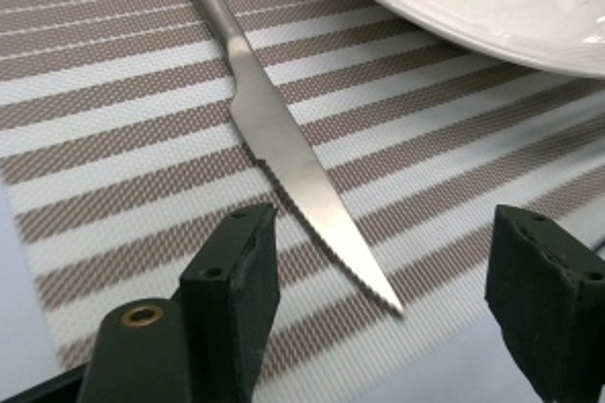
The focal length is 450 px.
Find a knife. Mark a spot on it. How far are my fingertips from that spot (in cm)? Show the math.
Where the fingertips would meet: pixel (375, 226), depth ≈ 10.8 cm
Knife: pixel (270, 129), depth ≈ 16.4 cm
Ahead = object depth - fingertip depth = 16.4 - 10.8 = 5.6 cm
Right of the fingertips ≈ -3.6 cm
Down from the fingertips ≈ -3.8 cm
Distance = sqrt(ahead^2 + right^2 + down^2) = sqrt(5.6^2 + (-3.6)^2 + (-3.8)^2) = 7.7 cm
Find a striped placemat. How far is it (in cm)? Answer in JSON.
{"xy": [450, 131], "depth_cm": 18.1}
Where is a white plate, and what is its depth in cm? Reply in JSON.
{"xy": [595, 27], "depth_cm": 22.4}
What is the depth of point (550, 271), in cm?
8.1
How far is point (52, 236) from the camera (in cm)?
13.0
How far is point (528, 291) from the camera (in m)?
0.088
